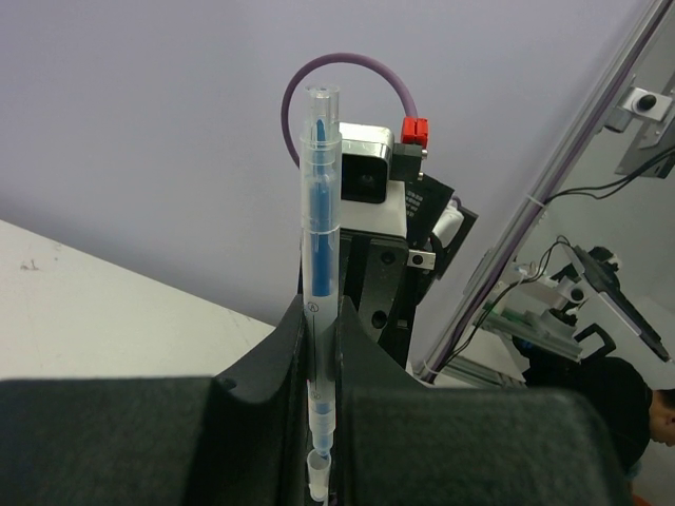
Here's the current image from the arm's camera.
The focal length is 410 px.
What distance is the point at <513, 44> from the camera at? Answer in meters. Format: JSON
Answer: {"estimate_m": 0.639}
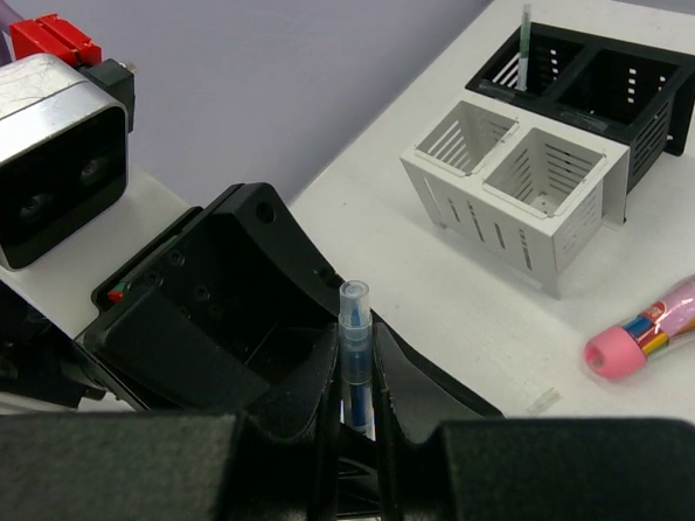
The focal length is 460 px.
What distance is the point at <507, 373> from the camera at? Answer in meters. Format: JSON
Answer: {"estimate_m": 0.459}
